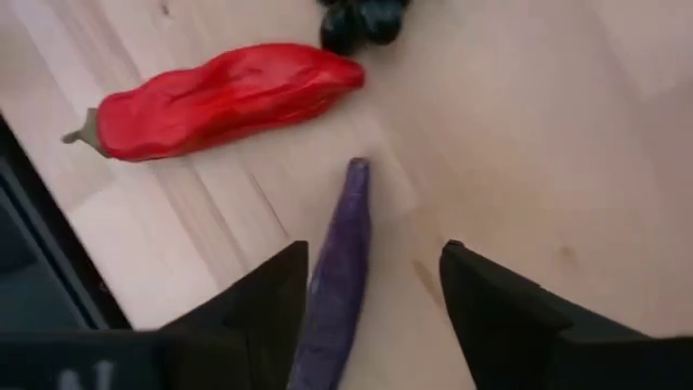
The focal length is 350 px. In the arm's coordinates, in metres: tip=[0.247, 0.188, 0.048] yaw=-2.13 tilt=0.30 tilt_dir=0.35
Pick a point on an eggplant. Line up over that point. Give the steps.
Eggplant: pixel (338, 270)
Where the gripper would land: (398, 213)
Offset right in the image ≈ -0.024 m
Offset up in the image ≈ -0.022 m
Image right, in the arm's axes = (cos(yaw), sin(yaw)) = (cos(-2.13), sin(-2.13)) = (-0.531, -0.848)
Image up, in the arm's axes = (-sin(yaw), cos(yaw)) = (0.848, -0.531)
Move = offset right * image right + offset up * image up = -0.024 * (-0.531, -0.848) + (-0.022) * (0.848, -0.531) = (-0.006, 0.032) m
New position = tip + move = (0.247, 0.188) + (-0.006, 0.032) = (0.241, 0.220) m
Length of the move = sqrt((-0.006)^2 + 0.032^2) = 0.033 m
Lined up before moving (within 0.02 m)? 0.033 >= 0.02, so no
